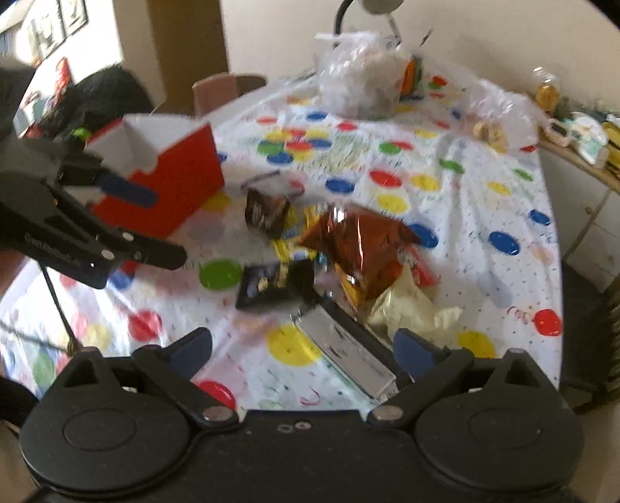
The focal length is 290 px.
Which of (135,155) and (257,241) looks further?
(135,155)

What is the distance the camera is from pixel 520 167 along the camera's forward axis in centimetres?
45.1

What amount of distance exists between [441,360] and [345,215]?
0.175 meters

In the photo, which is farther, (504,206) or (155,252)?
(504,206)

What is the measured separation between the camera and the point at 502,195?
38.9 centimetres

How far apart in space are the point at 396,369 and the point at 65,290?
42.6cm

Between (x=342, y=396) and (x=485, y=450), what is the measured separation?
0.199 m

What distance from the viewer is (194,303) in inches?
11.38

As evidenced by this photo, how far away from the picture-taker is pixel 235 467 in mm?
41

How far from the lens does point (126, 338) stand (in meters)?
0.261

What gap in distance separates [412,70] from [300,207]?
535 millimetres

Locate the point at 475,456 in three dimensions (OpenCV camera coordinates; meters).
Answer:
(0.032, 0.036, 0.038)

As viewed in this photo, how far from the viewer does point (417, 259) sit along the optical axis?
286 millimetres

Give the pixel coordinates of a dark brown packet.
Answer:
(265, 211)

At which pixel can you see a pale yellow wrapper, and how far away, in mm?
(406, 306), 228 mm

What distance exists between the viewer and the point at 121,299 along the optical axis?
29.4 centimetres

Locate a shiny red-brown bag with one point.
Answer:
[360,248]

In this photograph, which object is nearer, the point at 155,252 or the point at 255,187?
the point at 155,252

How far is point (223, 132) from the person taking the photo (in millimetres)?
554

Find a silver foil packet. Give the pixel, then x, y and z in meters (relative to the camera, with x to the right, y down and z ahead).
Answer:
(345, 348), at (0.034, 0.071, 0.232)

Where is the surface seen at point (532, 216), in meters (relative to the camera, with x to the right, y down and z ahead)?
(0.367, -0.075, 0.354)
